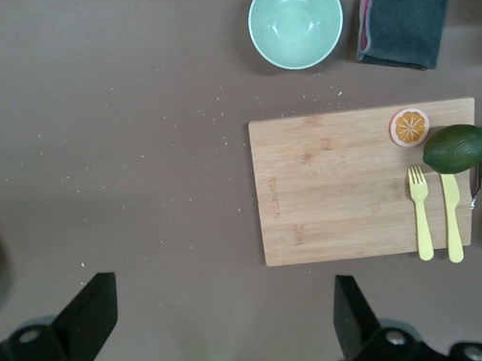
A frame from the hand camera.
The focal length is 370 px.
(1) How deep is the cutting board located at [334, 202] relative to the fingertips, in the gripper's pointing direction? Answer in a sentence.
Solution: Moving straight along its axis, the tool tip reaches the level of the cutting board after 0.402 m.
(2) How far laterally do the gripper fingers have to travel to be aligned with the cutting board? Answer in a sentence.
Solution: Taken left-right from the claw, the cutting board is located 0.140 m to the right.
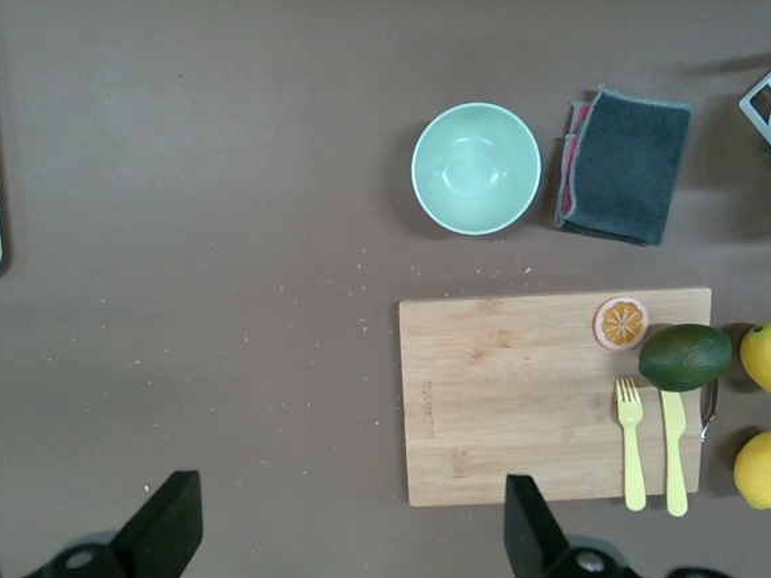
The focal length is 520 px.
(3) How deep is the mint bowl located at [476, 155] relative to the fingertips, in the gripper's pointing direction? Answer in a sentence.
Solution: Moving straight along its axis, the tool tip reaches the level of the mint bowl after 0.371 m.
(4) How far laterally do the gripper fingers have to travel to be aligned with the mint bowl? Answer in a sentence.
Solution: Taken left-right from the claw, the mint bowl is located 0.098 m to the right.
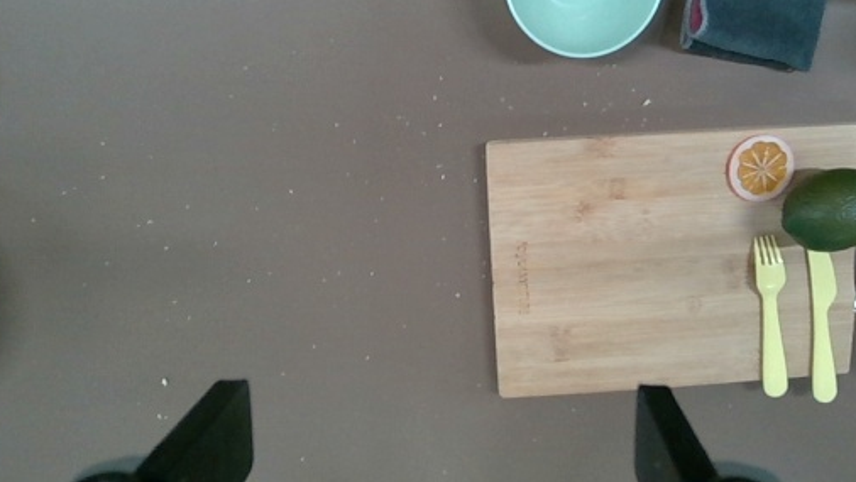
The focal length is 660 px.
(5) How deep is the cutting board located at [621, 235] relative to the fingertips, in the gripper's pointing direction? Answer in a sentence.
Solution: Moving straight along its axis, the tool tip reaches the level of the cutting board after 0.401 m.
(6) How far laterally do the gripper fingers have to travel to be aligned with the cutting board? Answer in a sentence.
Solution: Taken left-right from the claw, the cutting board is located 0.126 m to the right.
